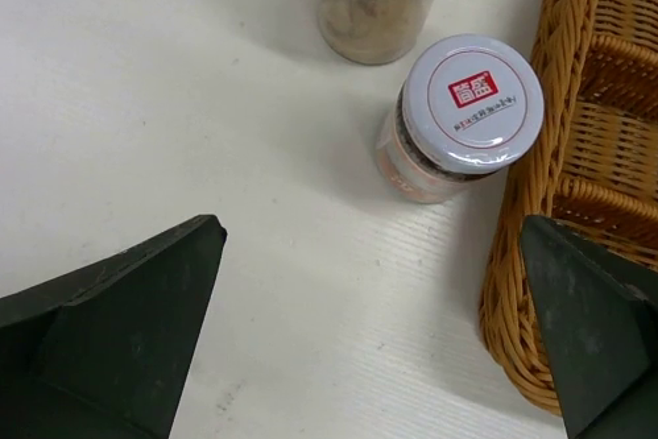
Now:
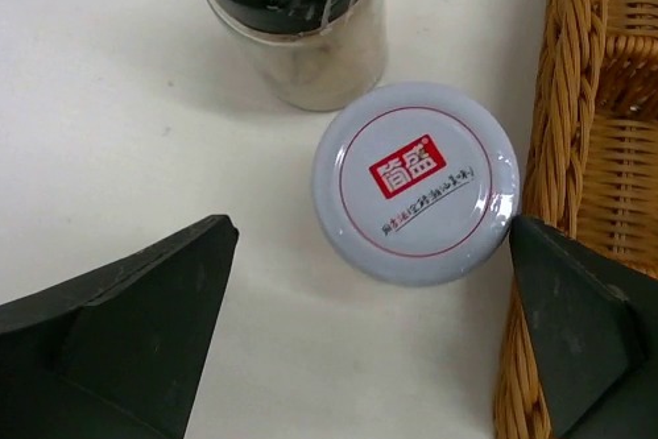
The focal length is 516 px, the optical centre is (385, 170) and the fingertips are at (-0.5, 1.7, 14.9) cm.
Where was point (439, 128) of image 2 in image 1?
[495, 68]
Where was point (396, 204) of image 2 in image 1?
[464, 112]
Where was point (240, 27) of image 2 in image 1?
out of view
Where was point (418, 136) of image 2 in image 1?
[481, 70]
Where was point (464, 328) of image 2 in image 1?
[462, 240]
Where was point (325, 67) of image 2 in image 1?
[372, 29]
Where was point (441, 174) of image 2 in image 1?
[494, 97]
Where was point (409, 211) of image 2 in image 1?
[472, 118]
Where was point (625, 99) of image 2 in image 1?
[591, 87]
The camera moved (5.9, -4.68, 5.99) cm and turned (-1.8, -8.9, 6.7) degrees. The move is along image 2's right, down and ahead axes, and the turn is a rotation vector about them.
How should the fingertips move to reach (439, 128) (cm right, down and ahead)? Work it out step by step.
In image 1: (495, 68)
Lens distortion: small
Corrected for the turn = (495, 68) rotated by (1.8, 8.9, -6.7) degrees = (569, 28)
Shift in x = 569 - 439 = 130 px
Pixels from centre = 569 - 385 = 184 px
Depth = (focal length · move right - pixels from centre · move ahead) / shift = (516 · 5.9 - 184 · 5.99) / 130 = (3044.4 - 1102.16) / 130 = 1942.24 / 130 = 14.9 cm
Right of the camera = (x - centre x) · depth / focal length = (439 - 385) · 14.9 / 516 = 1.6 cm
Down from the camera = (y - centre y) · depth / focal length = (128 - 170) · 14.9 / 516 = -1.2 cm
Offset = (right, down, depth) - fingertips = (1.6, -1.2, 14.9) - (-0.5, 1.7, 14.9) = (2.1, -2.9, 0.0) cm
Between the fingers? no
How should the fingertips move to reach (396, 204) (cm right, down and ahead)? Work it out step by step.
In image 1: (464, 112)
Lens distortion: small
Corrected for the turn = (464, 112) rotated by (1.8, 8.9, -6.7) degrees = (540, 79)
Shift in x = 540 - 396 = 144 px
Pixels from centre = 540 - 385 = 155 px
Depth = (focal length · move right - pixels from centre · move ahead) / shift = (516 · 5.9 - 155 · 5.99) / 144 = (3044.4 - 928.45) / 144 = 2115.95 / 144 = 14.7 cm
Right of the camera = (x - centre x) · depth / focal length = (396 - 385) · 14.7 / 516 = 0.3 cm
Down from the camera = (y - centre y) · depth / focal length = (204 - 170) · 14.7 / 516 = 1.0 cm
Offset = (right, down, depth) - fingertips = (0.3, 1.0, 14.7) - (-0.5, 1.7, 14.9) = (0.8, -0.7, -0.2) cm
Between the fingers? yes
